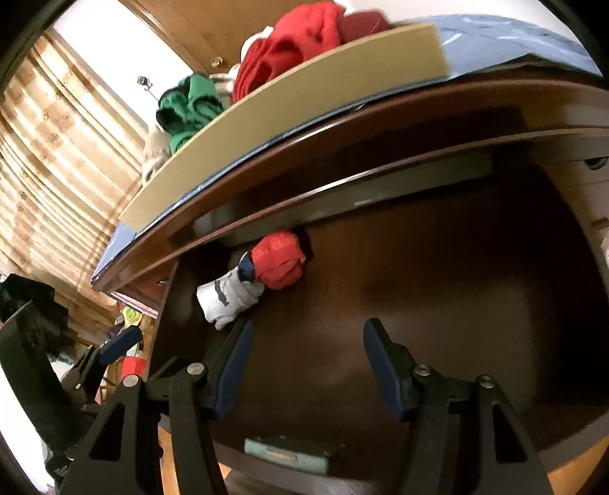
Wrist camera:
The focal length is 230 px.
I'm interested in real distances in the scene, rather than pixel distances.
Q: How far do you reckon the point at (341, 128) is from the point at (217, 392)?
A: 11.2 cm.
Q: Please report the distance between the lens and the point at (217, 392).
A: 6.3 cm.
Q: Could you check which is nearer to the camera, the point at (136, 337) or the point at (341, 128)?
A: The point at (341, 128).
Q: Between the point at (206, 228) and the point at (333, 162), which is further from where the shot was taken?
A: The point at (206, 228).
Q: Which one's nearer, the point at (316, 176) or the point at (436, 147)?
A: The point at (436, 147).
